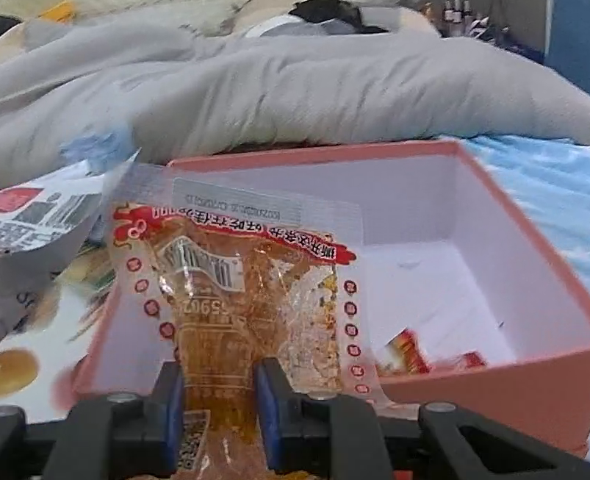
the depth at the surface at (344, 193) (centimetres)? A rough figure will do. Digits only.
58

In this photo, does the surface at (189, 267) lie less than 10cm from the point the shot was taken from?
No.

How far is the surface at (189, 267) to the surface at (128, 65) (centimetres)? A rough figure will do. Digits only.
87

